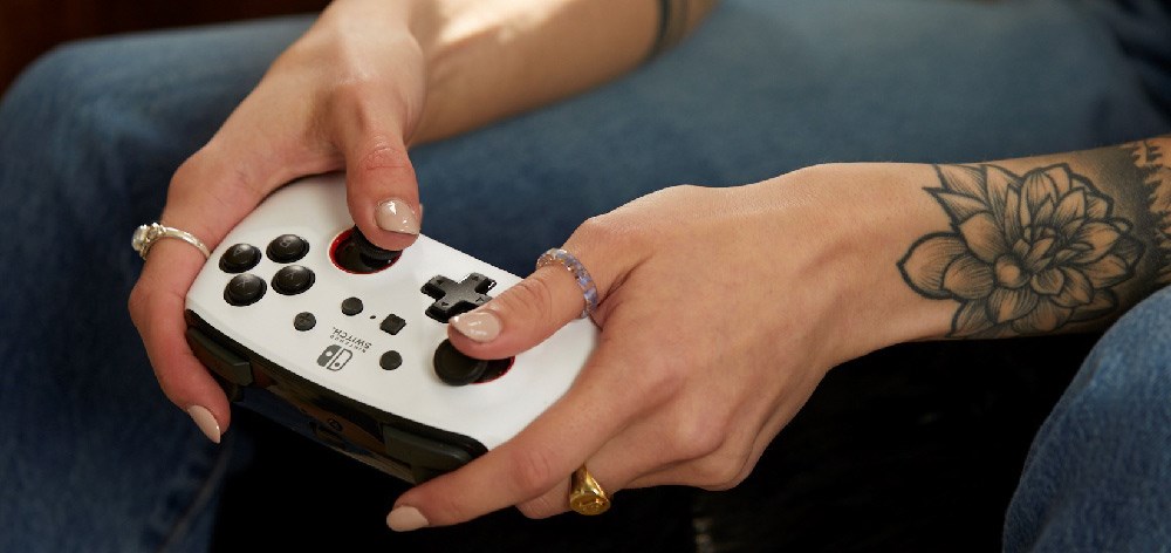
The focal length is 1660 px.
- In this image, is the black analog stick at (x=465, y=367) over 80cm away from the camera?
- nope
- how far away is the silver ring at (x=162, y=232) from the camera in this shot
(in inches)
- The estimated depth of the silver ring at (x=162, y=232) from the camera is 20.2in.
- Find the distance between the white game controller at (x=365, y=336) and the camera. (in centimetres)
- The white game controller at (x=365, y=336) lies at roughly 48.5cm from the camera.
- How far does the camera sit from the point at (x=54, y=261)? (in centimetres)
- From the lens, the point at (x=54, y=261) is about 58.2cm away.
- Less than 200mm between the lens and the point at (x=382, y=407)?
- nope
